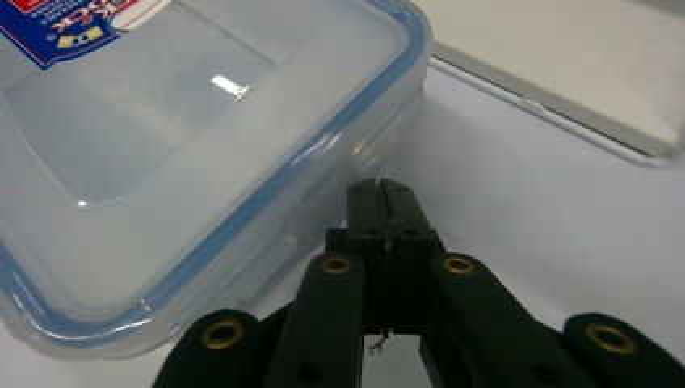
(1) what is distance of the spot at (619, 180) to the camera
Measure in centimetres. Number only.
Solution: 15.3
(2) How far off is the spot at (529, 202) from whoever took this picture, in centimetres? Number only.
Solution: 15.0
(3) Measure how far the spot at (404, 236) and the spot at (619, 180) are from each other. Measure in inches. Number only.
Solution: 5.2
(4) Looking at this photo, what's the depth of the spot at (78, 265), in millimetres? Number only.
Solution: 144
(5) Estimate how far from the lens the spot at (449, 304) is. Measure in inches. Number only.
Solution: 2.5
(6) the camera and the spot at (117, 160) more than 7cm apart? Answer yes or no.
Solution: Yes.
